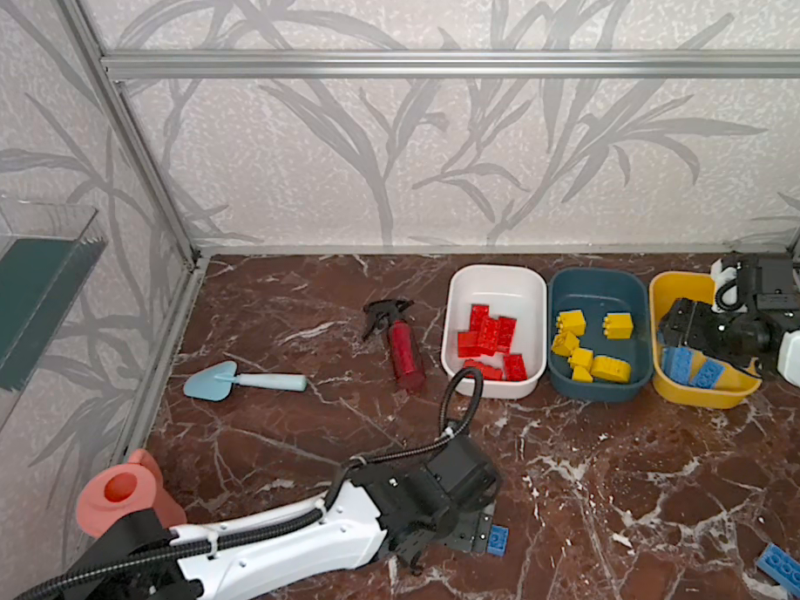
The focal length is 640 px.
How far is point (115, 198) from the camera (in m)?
1.036
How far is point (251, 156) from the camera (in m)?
1.106
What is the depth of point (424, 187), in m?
1.167
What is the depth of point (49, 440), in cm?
87.8
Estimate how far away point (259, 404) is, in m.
1.027
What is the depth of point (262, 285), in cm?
118.4
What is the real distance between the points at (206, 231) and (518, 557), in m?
0.833
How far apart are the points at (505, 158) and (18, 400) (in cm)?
78.7
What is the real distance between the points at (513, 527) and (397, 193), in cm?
61.9
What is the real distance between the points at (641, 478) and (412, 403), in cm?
36.6
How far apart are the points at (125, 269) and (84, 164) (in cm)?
18.7
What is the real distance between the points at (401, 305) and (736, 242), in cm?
67.9
